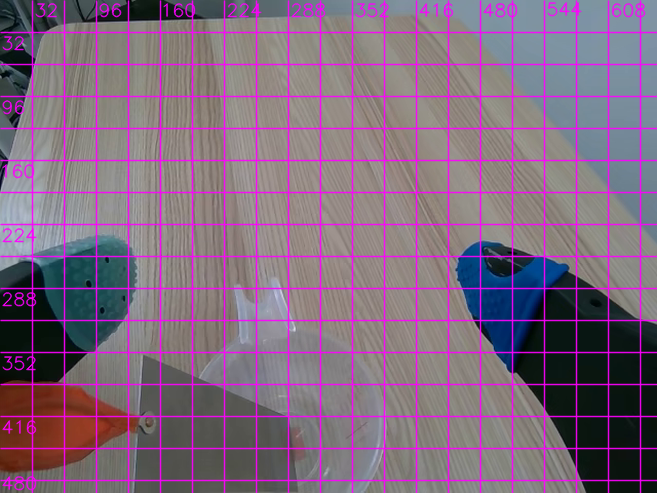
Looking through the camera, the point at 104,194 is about 367 mm away.
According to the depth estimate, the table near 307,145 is 436 mm from the camera.
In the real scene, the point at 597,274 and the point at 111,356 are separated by 422 mm, point to point.
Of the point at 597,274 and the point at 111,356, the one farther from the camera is the point at 597,274.
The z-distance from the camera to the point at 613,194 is 445 mm.
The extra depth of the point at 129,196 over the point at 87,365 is 90 mm.
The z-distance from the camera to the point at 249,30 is 559 mm.
